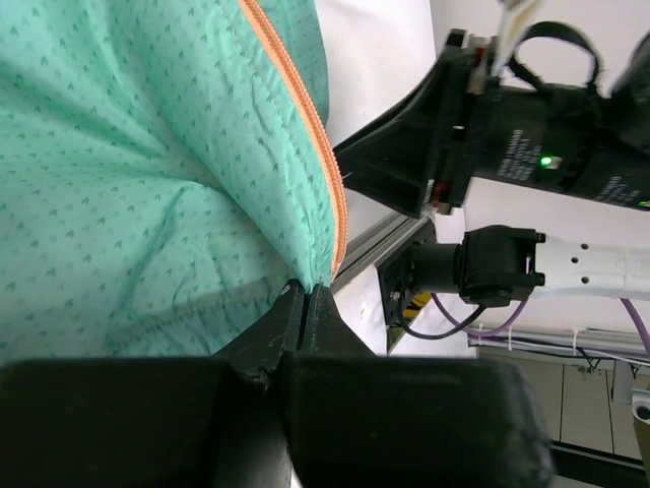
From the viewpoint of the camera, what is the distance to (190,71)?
139 mm

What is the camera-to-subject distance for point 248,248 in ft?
0.489

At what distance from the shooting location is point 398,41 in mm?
509

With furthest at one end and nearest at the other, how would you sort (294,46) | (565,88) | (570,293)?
(570,293) → (294,46) → (565,88)

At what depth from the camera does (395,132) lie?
0.244m

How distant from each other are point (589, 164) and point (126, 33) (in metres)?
0.236

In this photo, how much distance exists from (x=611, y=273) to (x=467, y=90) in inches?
11.47

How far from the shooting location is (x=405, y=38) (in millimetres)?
530

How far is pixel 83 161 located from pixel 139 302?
5.7 cm

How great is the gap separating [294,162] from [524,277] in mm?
356

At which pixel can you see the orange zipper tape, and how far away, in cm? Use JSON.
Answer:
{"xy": [308, 121], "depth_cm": 13.0}

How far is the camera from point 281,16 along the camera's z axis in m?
0.280

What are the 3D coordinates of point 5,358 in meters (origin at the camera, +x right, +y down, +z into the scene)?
(-0.106, 0.037, 0.131)

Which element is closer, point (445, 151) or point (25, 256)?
point (25, 256)

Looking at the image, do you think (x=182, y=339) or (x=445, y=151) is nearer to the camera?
(x=182, y=339)

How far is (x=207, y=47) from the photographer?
134mm

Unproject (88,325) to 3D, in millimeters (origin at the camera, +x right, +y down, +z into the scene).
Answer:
(-85, 28, 142)

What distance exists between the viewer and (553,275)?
1.314 ft
